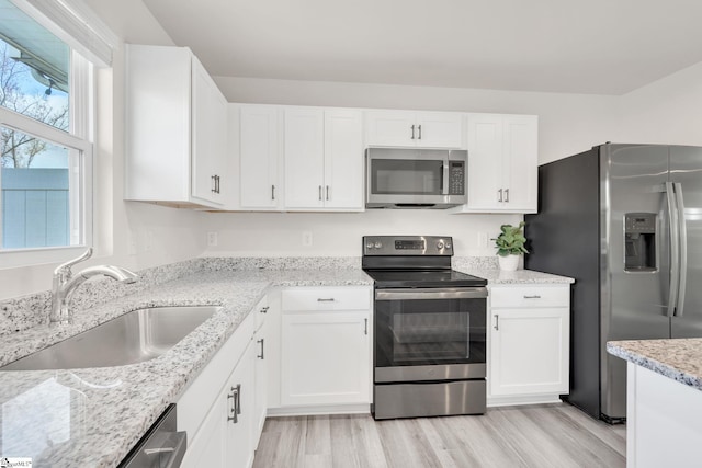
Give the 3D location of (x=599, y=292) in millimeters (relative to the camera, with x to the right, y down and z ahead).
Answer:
(1545, 361, 2152)

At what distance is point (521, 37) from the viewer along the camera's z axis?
2.19 m

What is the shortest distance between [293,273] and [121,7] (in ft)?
5.89

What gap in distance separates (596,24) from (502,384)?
7.60 ft

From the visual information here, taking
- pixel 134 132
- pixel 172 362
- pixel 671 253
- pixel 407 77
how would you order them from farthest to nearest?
1. pixel 407 77
2. pixel 671 253
3. pixel 134 132
4. pixel 172 362

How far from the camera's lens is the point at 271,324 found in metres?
2.16

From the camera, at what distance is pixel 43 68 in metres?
1.32

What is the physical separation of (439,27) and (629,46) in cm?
133

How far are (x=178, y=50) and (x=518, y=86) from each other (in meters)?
2.58

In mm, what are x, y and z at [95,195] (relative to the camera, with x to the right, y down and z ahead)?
(-1128, -170, 1531)

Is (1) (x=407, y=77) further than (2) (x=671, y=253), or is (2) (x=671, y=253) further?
(1) (x=407, y=77)

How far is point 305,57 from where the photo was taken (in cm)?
244

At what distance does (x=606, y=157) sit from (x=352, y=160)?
1.60m

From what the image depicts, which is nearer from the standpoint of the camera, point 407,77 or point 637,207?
point 637,207

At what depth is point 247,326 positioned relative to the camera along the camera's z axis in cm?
153

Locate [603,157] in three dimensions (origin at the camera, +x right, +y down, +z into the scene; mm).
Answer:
(1551, -471, 2123)

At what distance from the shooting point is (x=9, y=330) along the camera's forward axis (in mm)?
1050

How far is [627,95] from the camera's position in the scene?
304cm

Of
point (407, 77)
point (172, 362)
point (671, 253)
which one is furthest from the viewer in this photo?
point (407, 77)

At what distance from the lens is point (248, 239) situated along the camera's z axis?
2773 mm

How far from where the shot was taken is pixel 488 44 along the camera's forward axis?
2.26 metres

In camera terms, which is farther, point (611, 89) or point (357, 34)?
point (611, 89)

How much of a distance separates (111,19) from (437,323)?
2366mm
